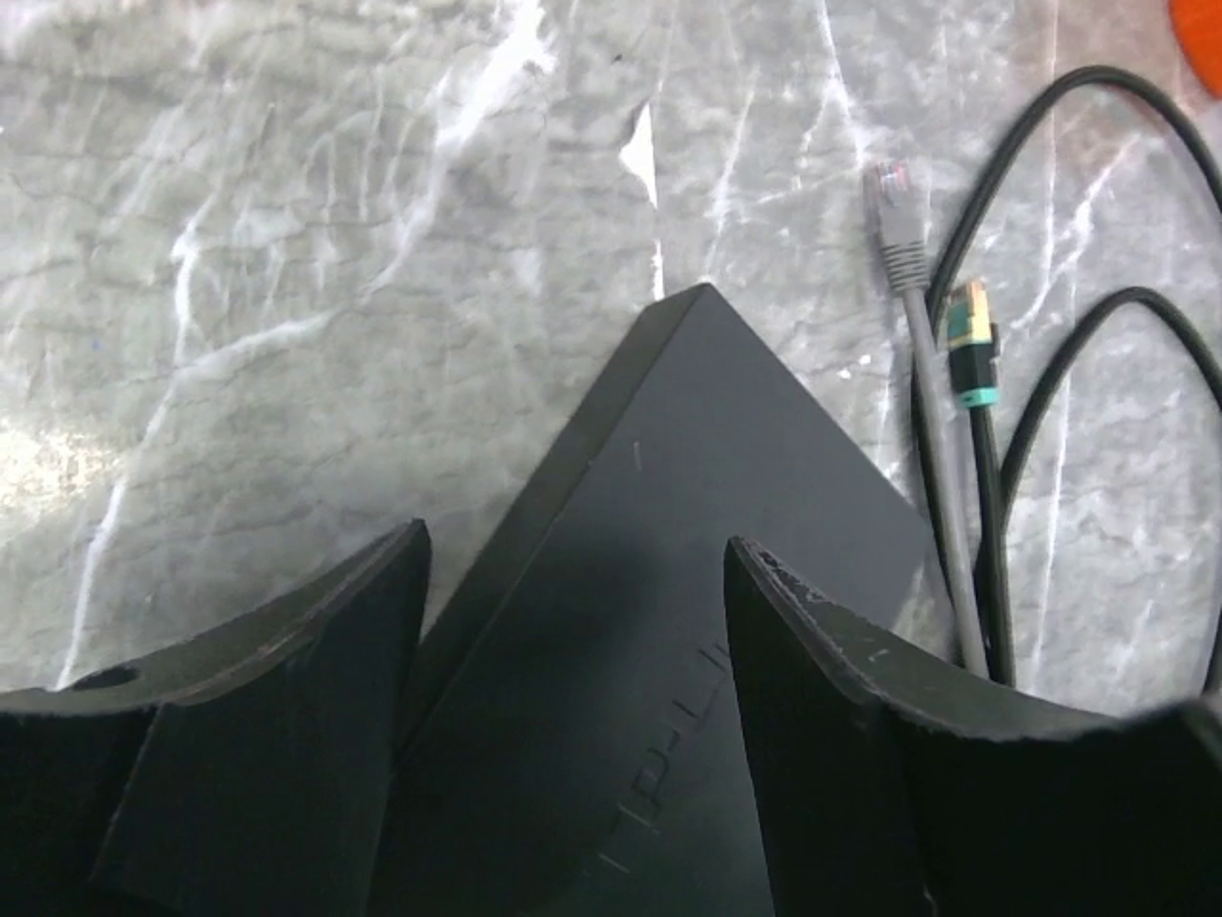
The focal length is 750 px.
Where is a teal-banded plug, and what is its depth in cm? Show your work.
Position in the image: (969, 329)
Opposite edges: (969, 283), (974, 405)
Size in the image = sqrt((974 - 969)**2 + (405 - 283)**2) = 122 px
Real size ~ 4.2 cm
Depth = focal length * real size / size in the image = 750 * 4.2 / 122 = 25.8 cm
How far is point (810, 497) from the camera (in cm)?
18.4
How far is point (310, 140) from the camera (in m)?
0.151
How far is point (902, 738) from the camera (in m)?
0.062
